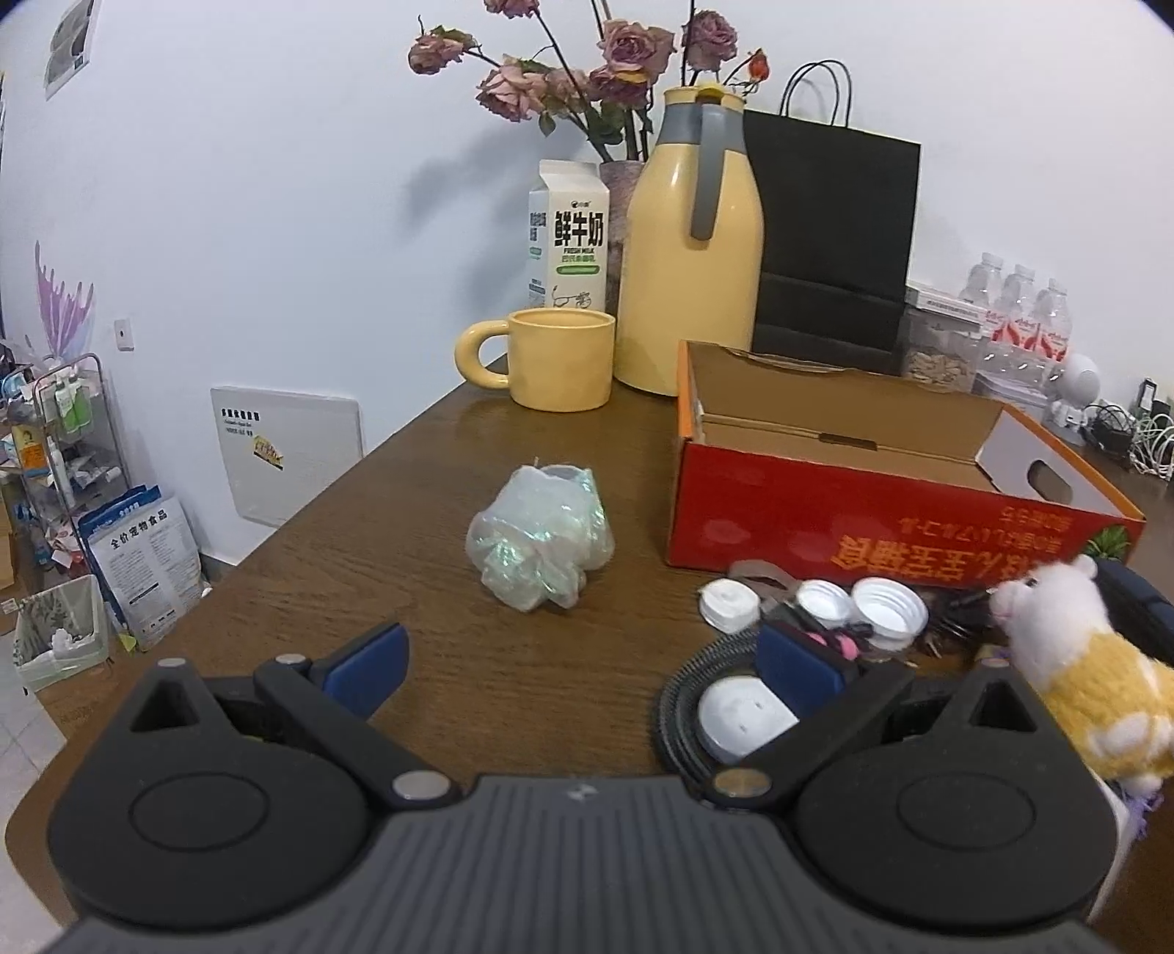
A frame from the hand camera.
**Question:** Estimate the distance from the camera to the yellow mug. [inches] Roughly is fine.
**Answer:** 17

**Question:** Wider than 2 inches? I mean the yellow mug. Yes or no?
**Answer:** yes

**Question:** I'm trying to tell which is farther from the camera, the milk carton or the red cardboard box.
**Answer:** milk carton

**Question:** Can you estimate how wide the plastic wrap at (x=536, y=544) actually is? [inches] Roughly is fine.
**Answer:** 3

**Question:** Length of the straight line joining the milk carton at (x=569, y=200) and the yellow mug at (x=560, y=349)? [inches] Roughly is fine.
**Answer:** 8

